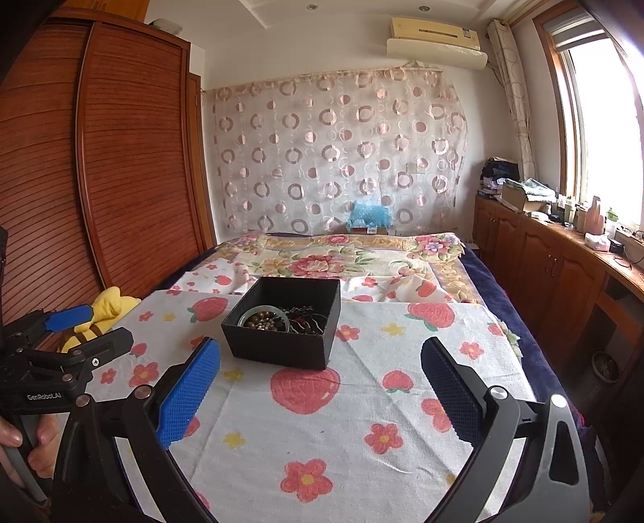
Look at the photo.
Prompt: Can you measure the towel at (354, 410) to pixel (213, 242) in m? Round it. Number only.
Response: 2.4

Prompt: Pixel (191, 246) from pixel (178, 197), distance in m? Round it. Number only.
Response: 0.3

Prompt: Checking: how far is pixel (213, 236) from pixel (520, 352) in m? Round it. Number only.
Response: 2.6

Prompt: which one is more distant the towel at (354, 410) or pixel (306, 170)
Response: pixel (306, 170)

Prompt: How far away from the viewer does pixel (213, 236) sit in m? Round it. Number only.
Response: 2.4

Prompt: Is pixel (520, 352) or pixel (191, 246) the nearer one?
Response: pixel (520, 352)

